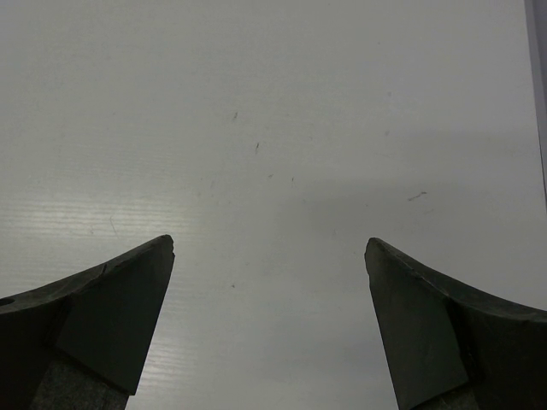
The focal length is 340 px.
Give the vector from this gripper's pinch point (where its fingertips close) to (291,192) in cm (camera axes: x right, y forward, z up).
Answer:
(1.5, 14.7, 2.8)

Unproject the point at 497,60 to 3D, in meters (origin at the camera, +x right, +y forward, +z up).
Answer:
(0.215, 0.328, 0.141)

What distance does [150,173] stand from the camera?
0.967 feet

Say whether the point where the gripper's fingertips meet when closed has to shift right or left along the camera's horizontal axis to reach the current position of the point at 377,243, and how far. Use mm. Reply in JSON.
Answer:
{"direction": "right", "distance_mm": 44}

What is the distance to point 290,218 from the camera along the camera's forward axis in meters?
0.29

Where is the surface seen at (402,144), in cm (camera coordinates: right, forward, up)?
(11.2, 30.8, 5.4)

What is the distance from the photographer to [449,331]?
7.5 centimetres

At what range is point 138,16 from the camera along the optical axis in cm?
32.3

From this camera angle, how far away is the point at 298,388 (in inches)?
10.50

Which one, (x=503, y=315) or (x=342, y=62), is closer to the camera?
(x=503, y=315)

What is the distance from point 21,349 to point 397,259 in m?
0.10

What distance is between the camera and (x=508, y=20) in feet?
1.10

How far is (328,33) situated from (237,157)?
0.15 m

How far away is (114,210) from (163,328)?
10.8 cm

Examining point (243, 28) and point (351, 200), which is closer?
point (351, 200)

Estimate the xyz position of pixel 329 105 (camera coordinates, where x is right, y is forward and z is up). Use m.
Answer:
(0.046, 0.312, 0.091)

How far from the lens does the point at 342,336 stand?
0.28 meters

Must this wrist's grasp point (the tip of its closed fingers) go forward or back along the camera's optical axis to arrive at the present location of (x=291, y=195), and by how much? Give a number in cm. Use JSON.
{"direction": "forward", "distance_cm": 14.6}

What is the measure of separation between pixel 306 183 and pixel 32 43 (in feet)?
0.95

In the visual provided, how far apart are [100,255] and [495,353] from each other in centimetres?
29.2

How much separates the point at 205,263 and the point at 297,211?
90 millimetres

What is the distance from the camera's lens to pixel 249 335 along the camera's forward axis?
273 mm

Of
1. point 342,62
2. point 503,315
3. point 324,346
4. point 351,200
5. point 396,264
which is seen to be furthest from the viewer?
point 342,62

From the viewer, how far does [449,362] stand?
7.5 cm

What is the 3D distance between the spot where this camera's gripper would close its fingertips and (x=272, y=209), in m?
0.14

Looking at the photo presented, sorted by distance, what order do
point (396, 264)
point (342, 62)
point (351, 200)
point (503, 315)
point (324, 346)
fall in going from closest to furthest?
point (503, 315) < point (396, 264) < point (324, 346) < point (351, 200) < point (342, 62)

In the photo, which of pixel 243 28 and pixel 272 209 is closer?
pixel 272 209
